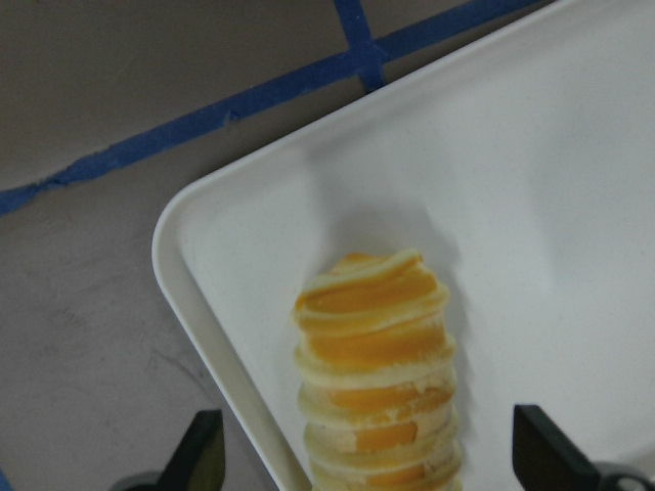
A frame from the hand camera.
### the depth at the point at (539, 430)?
127 millimeters.

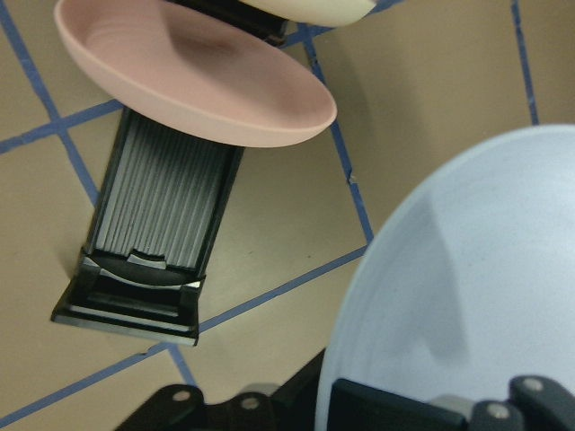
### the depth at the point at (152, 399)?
111 millimeters.

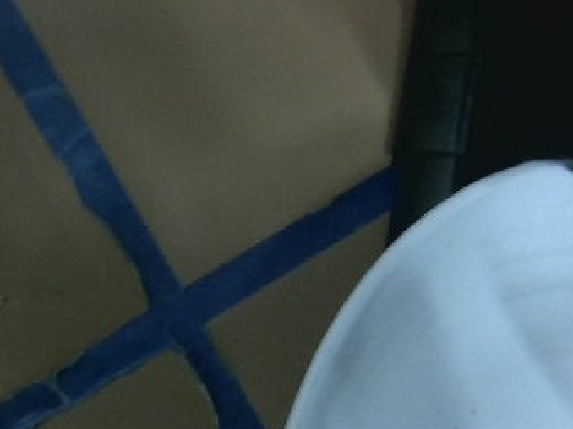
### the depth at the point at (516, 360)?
183 millimeters.

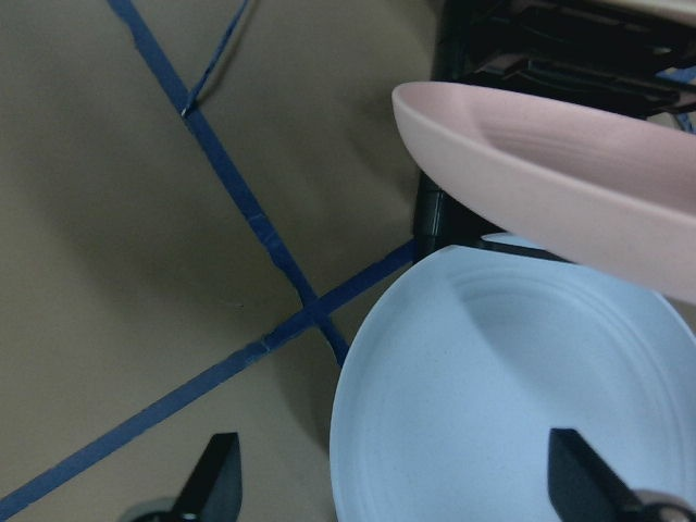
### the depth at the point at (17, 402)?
243 millimeters.

